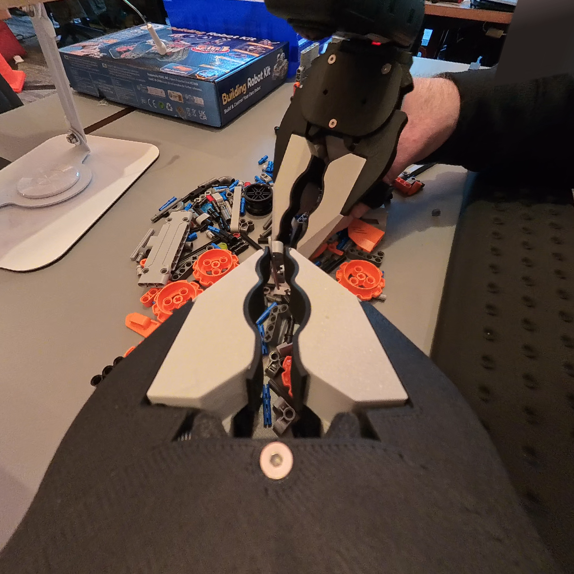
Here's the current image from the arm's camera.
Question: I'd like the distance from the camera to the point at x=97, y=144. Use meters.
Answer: 0.343 m

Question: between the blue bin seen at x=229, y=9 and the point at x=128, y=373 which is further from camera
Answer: the blue bin seen at x=229, y=9

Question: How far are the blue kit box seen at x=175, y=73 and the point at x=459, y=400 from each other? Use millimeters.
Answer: 473 mm

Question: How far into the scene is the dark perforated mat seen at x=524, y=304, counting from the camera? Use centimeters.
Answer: 20.1 cm

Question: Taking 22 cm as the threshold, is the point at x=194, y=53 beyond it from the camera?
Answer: yes

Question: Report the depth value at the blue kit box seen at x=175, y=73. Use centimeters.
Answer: 34.9 cm

